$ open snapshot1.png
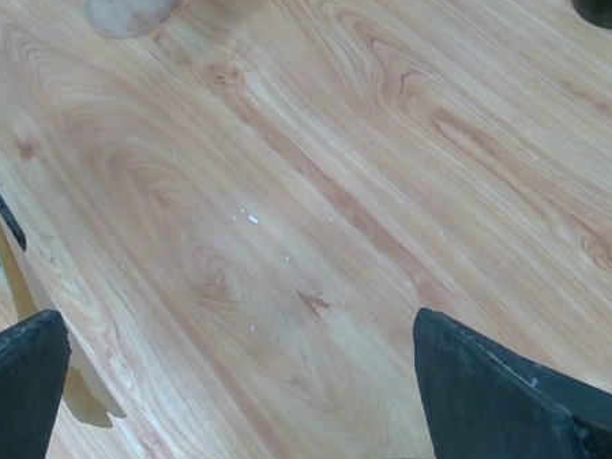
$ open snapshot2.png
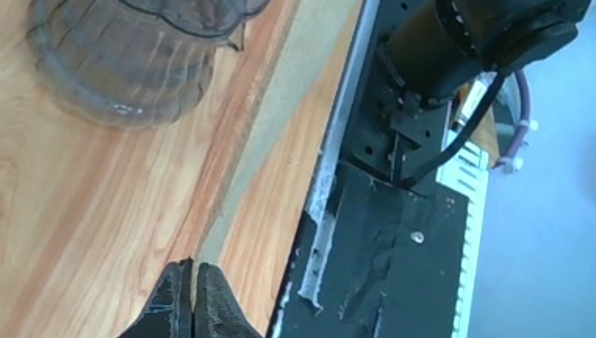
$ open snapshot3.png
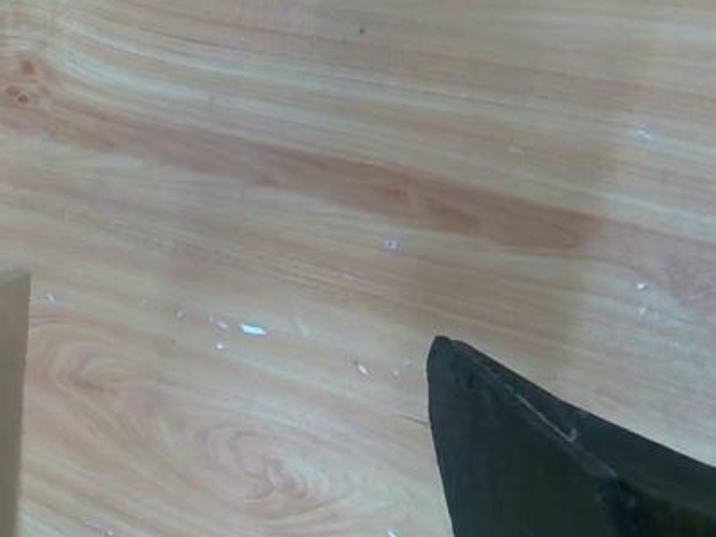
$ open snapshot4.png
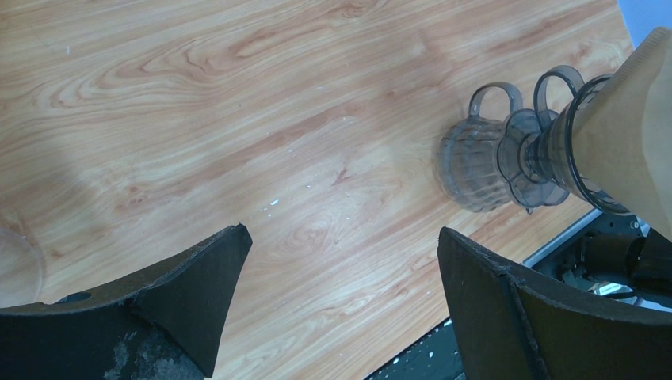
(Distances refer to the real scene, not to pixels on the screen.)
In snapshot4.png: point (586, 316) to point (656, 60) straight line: 0.224 meters
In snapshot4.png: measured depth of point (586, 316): 0.061 meters
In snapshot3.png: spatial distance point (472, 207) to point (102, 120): 0.128 meters
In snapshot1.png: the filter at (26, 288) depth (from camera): 0.190 meters
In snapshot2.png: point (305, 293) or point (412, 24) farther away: point (412, 24)
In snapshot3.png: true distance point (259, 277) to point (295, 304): 0.015 meters
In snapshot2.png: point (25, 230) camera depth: 0.325 meters
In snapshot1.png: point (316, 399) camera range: 0.367 meters
